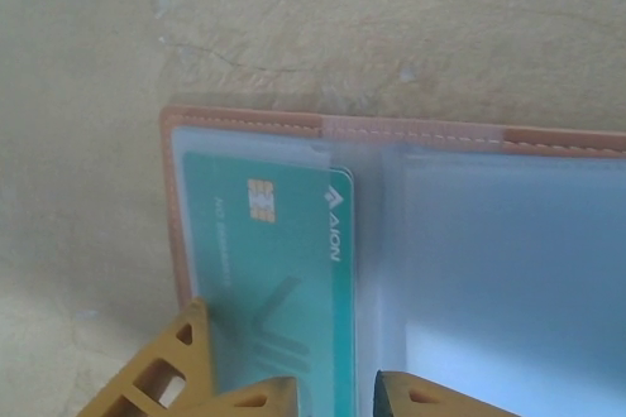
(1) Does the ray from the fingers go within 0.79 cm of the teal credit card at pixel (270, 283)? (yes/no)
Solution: No
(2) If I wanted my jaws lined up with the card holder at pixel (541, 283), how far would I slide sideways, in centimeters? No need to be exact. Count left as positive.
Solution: -4
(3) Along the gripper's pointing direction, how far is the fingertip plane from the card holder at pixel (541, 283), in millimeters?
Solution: 18
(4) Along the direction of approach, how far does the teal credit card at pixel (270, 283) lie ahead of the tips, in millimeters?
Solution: 44
